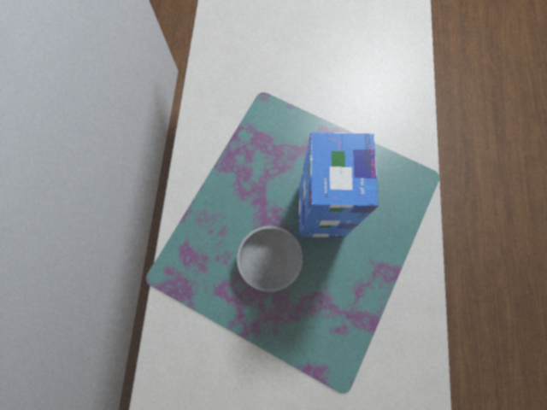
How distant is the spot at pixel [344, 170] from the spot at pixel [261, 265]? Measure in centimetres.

Around 29.4 cm

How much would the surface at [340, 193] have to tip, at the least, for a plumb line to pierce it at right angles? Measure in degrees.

Around 0 degrees

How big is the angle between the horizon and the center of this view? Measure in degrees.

Around 74 degrees

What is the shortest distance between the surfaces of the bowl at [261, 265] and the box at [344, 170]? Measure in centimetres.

Around 1.4 cm

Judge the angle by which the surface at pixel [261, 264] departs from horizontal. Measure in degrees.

Around 0 degrees

